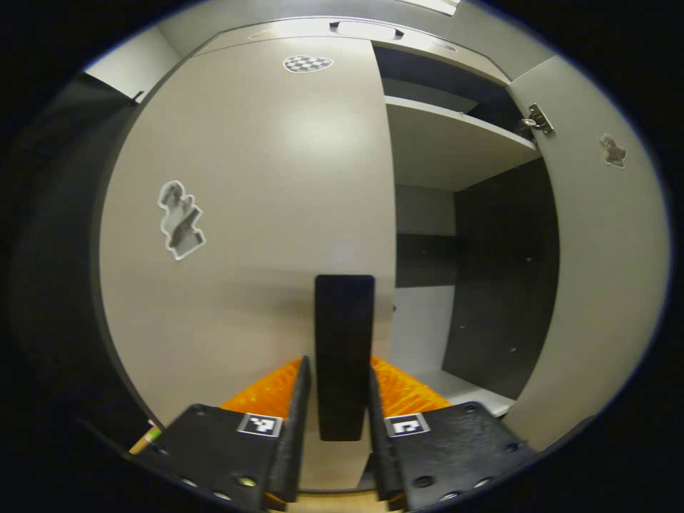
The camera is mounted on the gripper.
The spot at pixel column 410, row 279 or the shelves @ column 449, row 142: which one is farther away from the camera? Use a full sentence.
Between the shelves @ column 449, row 142 and the spot at pixel column 410, row 279, the one that lies farther from the camera is the spot at pixel column 410, row 279.
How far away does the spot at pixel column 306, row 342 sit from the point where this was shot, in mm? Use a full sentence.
The depth of the spot at pixel column 306, row 342 is 131 mm.
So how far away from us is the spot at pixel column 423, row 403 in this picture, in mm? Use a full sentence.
The spot at pixel column 423, row 403 sits 73 mm from the camera.
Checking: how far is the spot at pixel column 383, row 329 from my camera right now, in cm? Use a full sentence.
The spot at pixel column 383, row 329 is at a depth of 13.7 cm.
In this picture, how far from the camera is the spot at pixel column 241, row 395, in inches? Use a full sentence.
From the lens, the spot at pixel column 241, row 395 is about 3.2 in away.
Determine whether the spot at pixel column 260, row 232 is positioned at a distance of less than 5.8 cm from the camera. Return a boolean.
False
